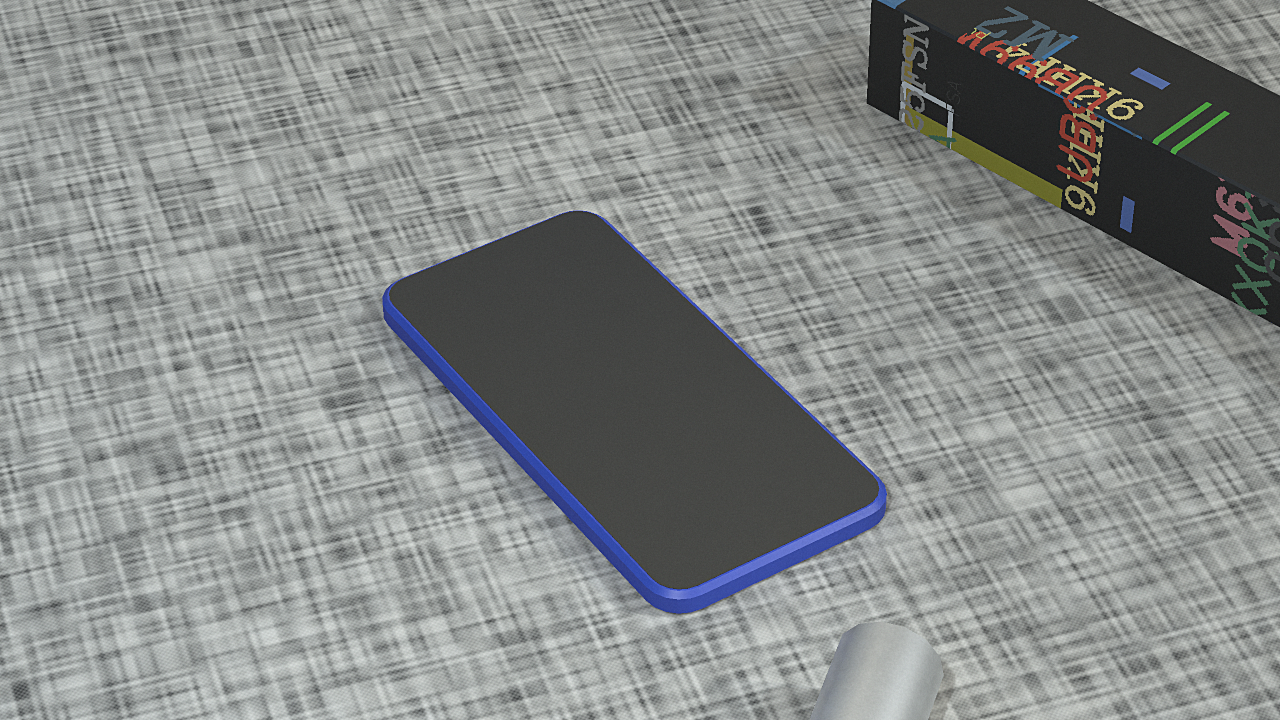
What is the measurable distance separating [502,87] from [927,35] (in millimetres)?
134

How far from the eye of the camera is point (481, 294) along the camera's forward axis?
91.3 centimetres

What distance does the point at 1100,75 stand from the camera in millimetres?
936

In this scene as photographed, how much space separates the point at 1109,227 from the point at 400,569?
0.784 feet

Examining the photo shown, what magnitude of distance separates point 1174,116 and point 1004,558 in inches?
6.02

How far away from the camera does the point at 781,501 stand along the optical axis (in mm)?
848

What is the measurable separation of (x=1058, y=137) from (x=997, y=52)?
0.031 m

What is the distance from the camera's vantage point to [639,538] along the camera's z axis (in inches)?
33.00

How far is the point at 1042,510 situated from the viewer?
85.7cm

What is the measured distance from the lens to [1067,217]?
95.1 cm

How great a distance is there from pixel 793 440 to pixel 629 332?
0.062 metres

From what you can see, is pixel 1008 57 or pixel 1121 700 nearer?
pixel 1121 700

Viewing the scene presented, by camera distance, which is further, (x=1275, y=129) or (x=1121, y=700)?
(x=1275, y=129)

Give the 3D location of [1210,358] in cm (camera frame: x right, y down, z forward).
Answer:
(15.7, 0.0, 90.3)

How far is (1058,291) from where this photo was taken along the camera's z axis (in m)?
0.926

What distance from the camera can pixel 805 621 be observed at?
2.713 feet

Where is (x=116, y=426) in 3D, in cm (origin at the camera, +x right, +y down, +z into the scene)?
(-14.1, 1.8, 88.5)

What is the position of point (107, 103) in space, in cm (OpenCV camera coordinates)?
(-16.2, -7.8, 99.7)

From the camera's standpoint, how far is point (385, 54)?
1016mm

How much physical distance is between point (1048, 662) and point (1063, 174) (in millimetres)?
184

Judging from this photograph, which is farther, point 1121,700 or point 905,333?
point 905,333
